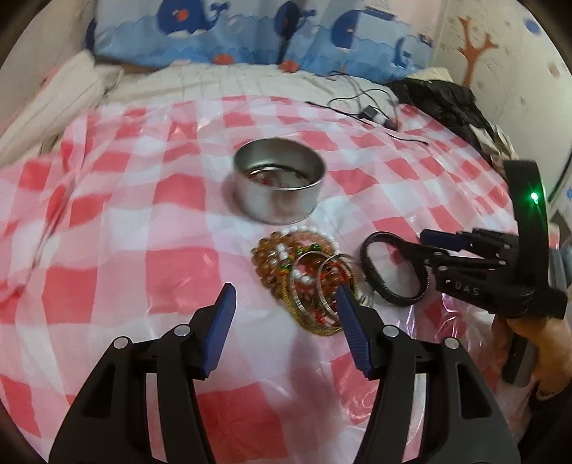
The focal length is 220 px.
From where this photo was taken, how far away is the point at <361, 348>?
74 mm
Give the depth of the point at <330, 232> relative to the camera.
226 mm
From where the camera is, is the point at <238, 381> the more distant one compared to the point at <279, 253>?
no
